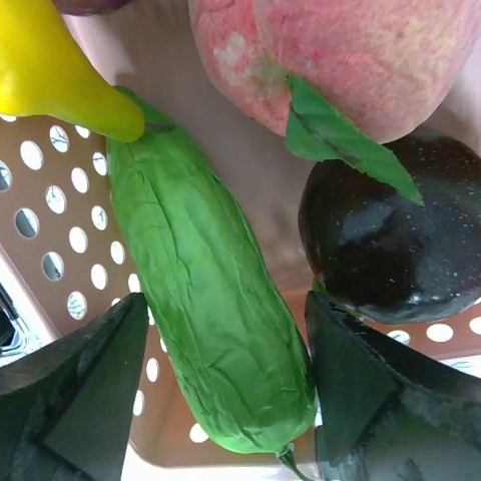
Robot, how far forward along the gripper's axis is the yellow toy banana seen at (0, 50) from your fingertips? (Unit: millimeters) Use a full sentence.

Only counting the approach direction, the yellow toy banana seen at (0, 50) is forward of the fingertip plane by 5 millimeters.

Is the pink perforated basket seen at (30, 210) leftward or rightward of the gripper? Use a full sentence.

In this image, the pink perforated basket seen at (30, 210) sits on the gripper's left.

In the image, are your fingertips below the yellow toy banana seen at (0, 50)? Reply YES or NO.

YES.

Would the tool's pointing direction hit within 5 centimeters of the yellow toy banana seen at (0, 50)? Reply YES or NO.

NO

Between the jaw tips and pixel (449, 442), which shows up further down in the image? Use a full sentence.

Pixel (449, 442) is further down in the image.

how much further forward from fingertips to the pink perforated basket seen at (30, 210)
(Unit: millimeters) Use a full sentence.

Along the tool axis, the pink perforated basket seen at (30, 210) sits beyond the tool tip by 5 millimeters.

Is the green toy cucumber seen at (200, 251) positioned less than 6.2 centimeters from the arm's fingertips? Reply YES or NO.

YES

